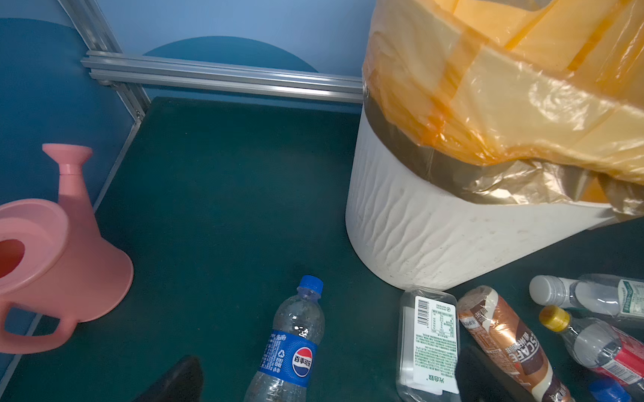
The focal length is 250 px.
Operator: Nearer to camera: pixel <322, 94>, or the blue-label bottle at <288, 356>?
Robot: blue-label bottle at <288, 356>
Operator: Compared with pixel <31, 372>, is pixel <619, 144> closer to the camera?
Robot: yes
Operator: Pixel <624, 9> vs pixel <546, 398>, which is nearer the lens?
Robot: pixel <624, 9>
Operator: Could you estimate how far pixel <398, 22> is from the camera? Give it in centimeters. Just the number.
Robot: 15.6
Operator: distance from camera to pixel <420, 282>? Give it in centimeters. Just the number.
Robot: 32.2
